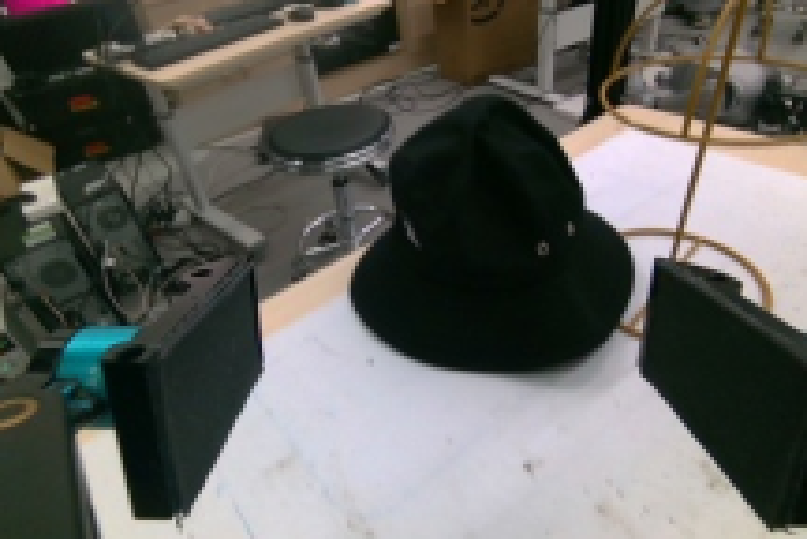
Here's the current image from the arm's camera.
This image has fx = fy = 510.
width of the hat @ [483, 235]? 21.8 centimeters
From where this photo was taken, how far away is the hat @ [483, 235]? 38.8 centimeters
